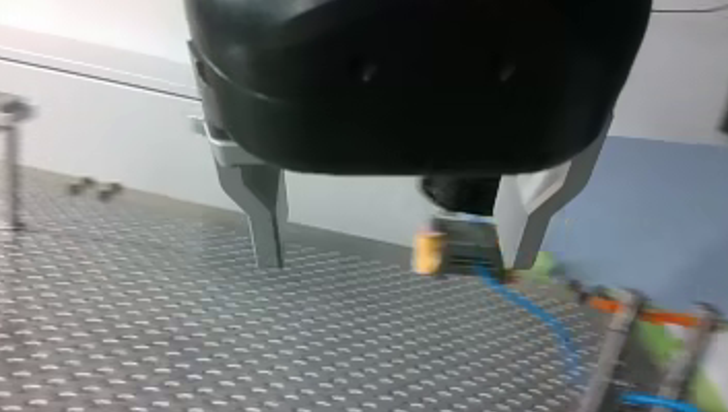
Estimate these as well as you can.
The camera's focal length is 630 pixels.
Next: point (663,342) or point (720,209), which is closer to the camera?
point (663,342)
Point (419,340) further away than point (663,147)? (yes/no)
no
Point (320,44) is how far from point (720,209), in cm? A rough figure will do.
~97 cm
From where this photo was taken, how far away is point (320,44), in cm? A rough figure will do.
~8 cm
